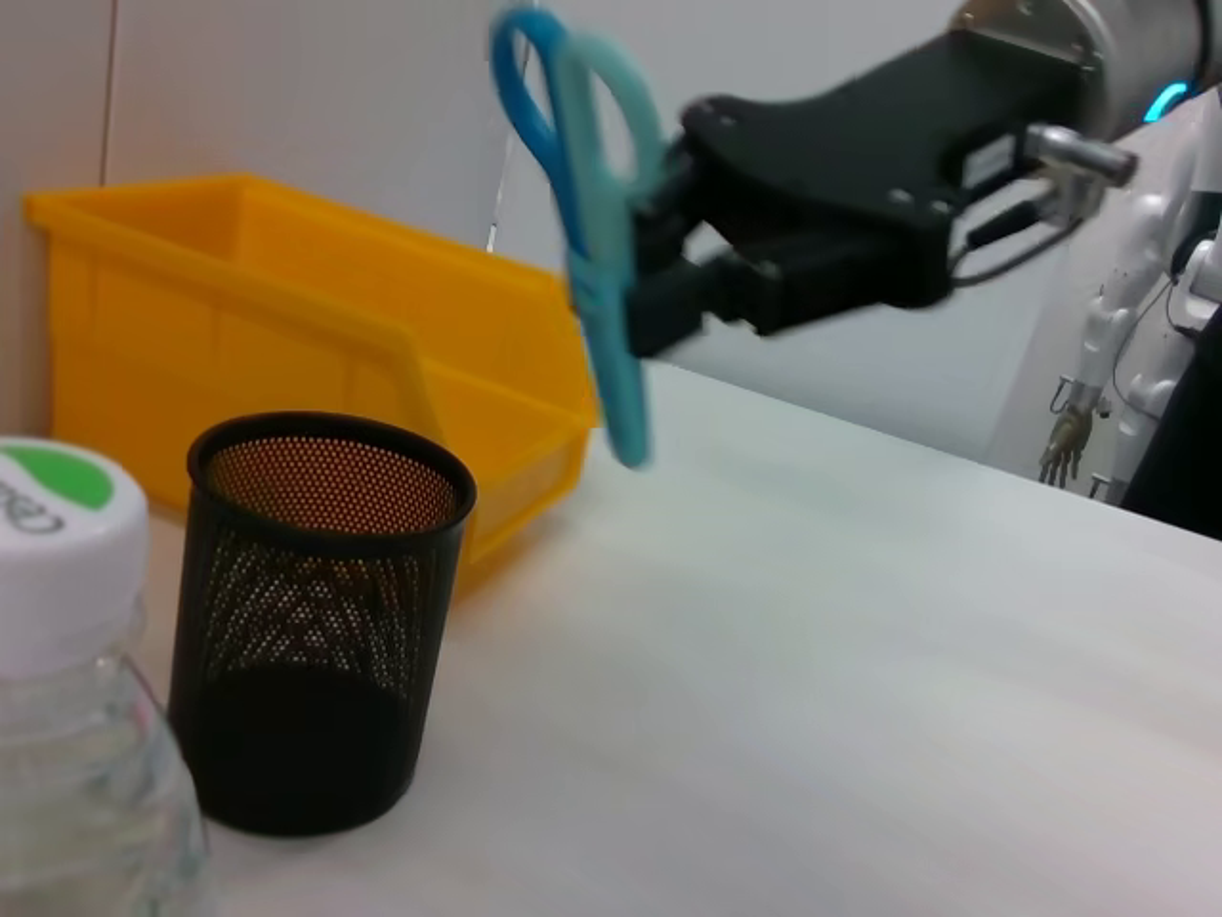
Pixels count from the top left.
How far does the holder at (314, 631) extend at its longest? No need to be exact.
Around 13 cm.

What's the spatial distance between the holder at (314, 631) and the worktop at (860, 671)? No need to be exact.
Around 28 cm.

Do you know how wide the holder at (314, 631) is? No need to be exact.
Around 7 cm.

